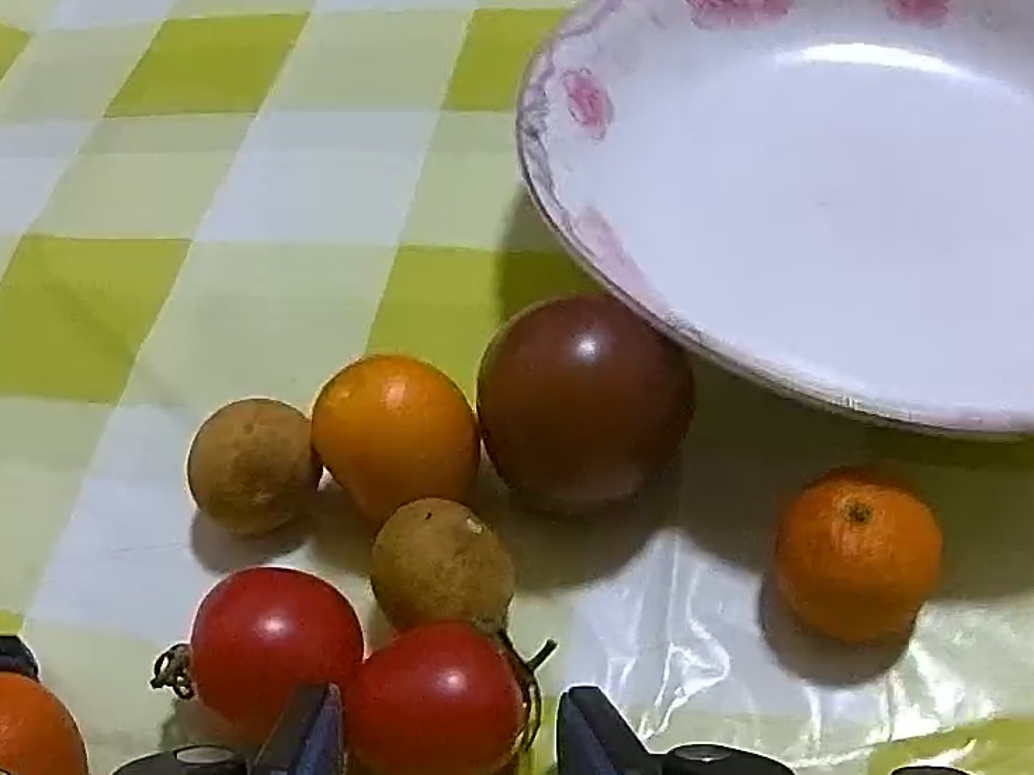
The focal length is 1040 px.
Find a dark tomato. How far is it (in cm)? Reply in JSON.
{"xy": [585, 405], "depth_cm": 18.0}
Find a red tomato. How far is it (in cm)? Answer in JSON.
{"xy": [436, 705], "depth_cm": 15.8}
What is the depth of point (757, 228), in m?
0.232
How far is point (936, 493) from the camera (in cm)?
19.1
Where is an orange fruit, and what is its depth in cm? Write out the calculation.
Position in the image: (395, 435)
Edges: (317, 457), (474, 412)
Span in the image = √((474 − 317)² + (457 − 412)²) = 163 px
Actual span ≈ 3.0 cm
Depth = focal length × actual span ÷ span in the image = 1040 × 3.0 ÷ 163 = 19.1 cm
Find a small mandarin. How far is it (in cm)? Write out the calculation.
Position in the image: (854, 553)
Edges: (828, 640), (882, 478)
Span in the image = √((882 − 828)² + (640 − 478)²) = 171 px
Actual span ≈ 2.9 cm
Depth = focal length × actual span ÷ span in the image = 1040 × 2.9 ÷ 171 = 17.6 cm
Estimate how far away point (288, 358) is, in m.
0.236
